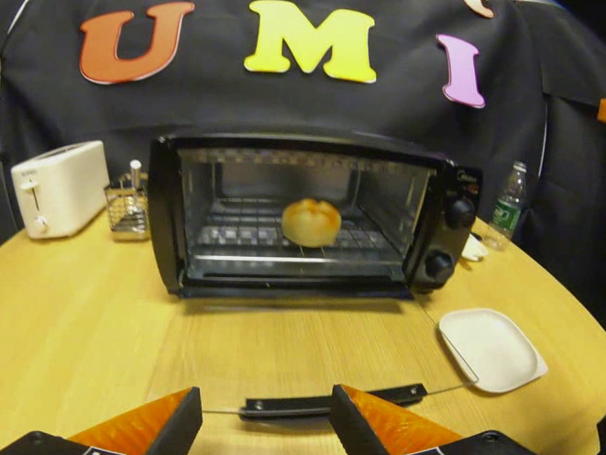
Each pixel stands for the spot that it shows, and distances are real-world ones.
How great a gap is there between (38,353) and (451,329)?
1.418 feet

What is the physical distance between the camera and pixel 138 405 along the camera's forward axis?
156 millimetres

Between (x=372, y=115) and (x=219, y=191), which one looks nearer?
(x=219, y=191)

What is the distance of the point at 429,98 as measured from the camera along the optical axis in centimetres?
67.6

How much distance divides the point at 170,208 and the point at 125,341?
0.15 m

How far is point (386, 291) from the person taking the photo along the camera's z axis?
1.006ft

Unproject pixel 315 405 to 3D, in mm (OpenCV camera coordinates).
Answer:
(12, 136, 165)

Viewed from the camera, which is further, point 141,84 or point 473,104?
point 473,104

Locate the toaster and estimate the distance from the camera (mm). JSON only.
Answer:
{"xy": [58, 188], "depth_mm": 332}

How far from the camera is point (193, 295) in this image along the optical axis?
0.913 ft

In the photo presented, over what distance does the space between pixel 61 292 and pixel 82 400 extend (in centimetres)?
18.0

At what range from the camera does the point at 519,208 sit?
459 millimetres

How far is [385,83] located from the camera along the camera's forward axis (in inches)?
25.68

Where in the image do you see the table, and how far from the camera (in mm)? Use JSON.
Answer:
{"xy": [56, 344], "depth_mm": 186}

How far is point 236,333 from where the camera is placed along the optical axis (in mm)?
251

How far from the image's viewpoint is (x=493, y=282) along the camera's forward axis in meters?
0.39

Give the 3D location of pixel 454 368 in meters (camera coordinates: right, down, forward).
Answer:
(0.153, 0.146, 0.227)

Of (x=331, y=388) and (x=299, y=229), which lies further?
(x=299, y=229)

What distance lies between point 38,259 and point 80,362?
0.26m
